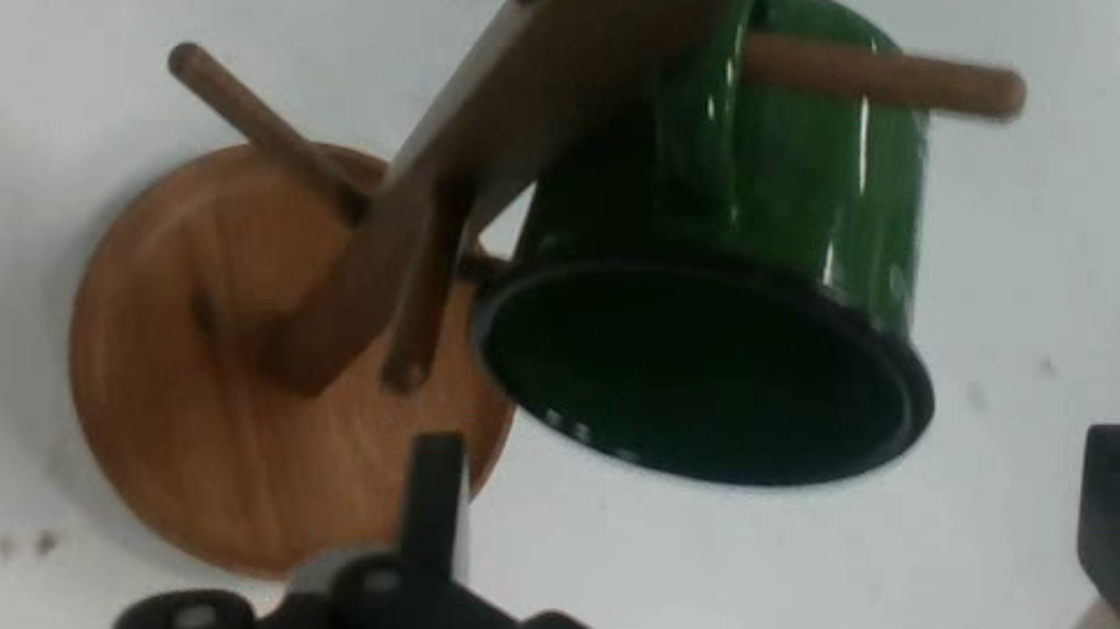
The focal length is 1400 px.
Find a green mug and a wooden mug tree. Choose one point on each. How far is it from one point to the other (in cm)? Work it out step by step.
Green mug: pixel (699, 312), depth ≈ 31.9 cm
Wooden mug tree: pixel (272, 312), depth ≈ 47.4 cm
Gap in the image plane ≈ 13.0 cm
Depth gap = 47.4 - 31.9 = 15.5 cm
Distance = √(gap in the image plane² + depth gap²) = √(13.0² + 15.5²) = 20.2 cm
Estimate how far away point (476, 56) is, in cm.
27.0
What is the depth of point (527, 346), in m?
0.297
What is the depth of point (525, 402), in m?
0.297
